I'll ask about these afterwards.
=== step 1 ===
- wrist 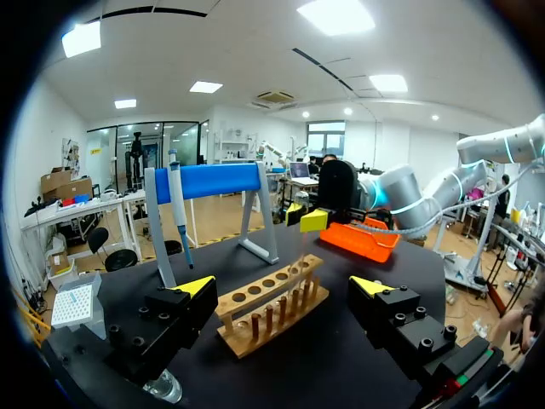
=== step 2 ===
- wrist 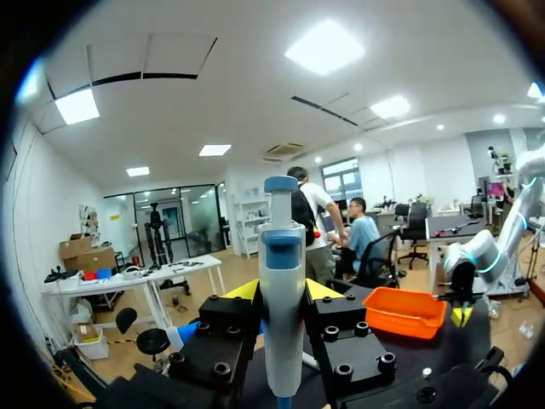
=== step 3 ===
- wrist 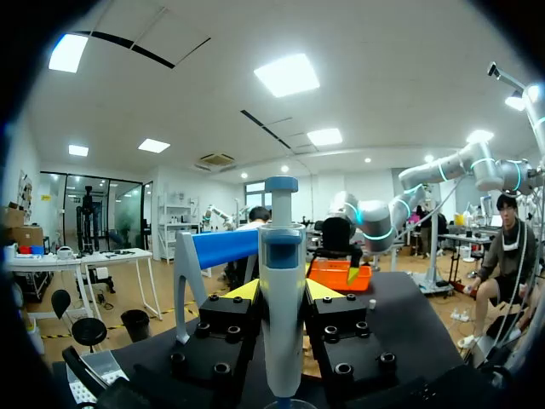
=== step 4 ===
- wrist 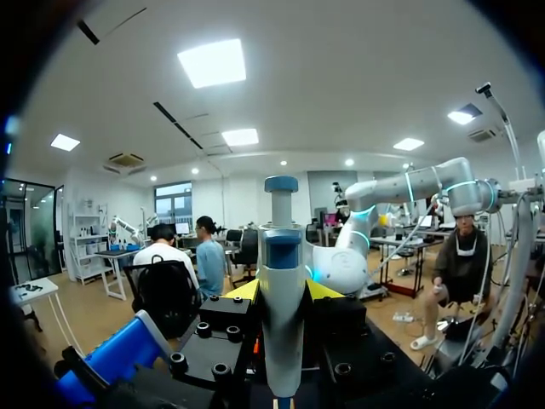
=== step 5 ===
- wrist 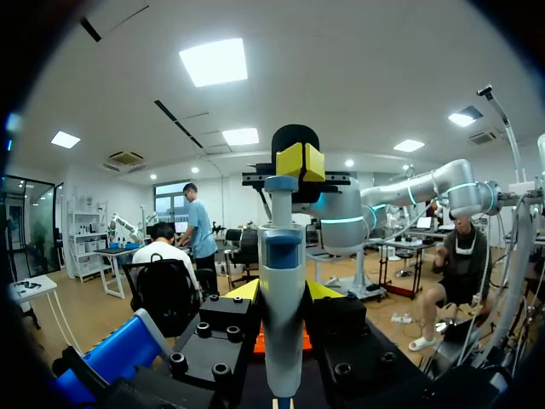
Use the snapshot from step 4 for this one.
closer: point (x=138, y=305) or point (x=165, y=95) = point (x=138, y=305)
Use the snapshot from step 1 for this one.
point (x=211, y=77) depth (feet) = 8.1
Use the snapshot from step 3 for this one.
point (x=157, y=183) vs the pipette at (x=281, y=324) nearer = pipette at (x=281, y=324)
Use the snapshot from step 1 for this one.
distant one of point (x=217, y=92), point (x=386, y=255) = point (x=217, y=92)
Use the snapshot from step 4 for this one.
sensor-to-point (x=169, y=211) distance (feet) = 16.9
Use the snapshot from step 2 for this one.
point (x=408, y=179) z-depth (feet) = 13.0
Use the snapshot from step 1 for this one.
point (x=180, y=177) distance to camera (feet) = 1.0
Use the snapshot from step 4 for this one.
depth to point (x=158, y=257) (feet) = 2.9
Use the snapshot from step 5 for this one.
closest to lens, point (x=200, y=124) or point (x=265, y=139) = point (x=200, y=124)
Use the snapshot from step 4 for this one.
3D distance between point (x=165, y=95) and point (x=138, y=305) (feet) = 6.9
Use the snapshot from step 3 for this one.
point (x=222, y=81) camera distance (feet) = 5.4
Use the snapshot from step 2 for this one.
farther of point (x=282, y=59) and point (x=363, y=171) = point (x=363, y=171)
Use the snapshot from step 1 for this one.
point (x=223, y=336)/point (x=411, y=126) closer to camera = point (x=223, y=336)
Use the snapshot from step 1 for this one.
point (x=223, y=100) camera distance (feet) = 12.6
